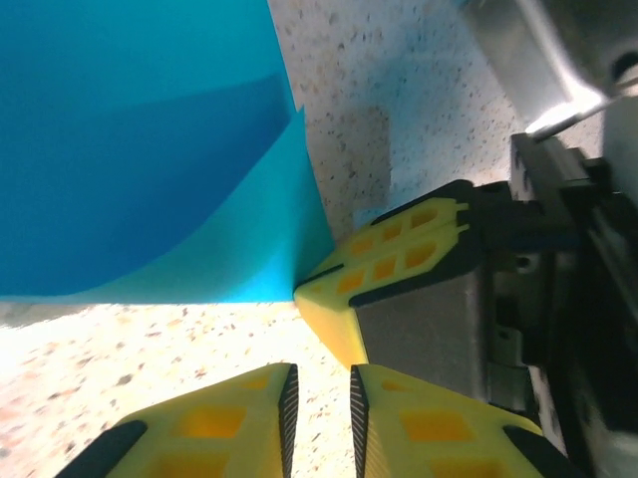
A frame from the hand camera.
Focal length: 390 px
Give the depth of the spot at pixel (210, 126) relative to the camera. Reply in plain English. The spot at pixel (210, 126) is at a depth of 10.0 centimetres.
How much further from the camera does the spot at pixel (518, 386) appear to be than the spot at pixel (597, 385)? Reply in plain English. Compared with the spot at pixel (597, 385), the spot at pixel (518, 386) is farther from the lens by 3.0 centimetres.
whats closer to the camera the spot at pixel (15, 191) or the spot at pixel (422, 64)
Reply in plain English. Of the spot at pixel (15, 191) and the spot at pixel (422, 64), the camera is closer to the spot at pixel (15, 191).
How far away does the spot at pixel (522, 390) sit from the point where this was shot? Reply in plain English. Measured from the camera, the spot at pixel (522, 390) is 11.1 centimetres away.
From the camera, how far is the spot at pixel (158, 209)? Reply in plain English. From where the picture was taken, the spot at pixel (158, 209) is about 9.9 centimetres away.
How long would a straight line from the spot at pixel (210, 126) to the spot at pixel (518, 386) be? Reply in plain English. As the crow flies, the spot at pixel (210, 126) to the spot at pixel (518, 386) is 11.2 centimetres.
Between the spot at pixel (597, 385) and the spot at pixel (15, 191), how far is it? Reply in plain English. Going straight from the spot at pixel (15, 191) to the spot at pixel (597, 385) covers 12.8 centimetres.
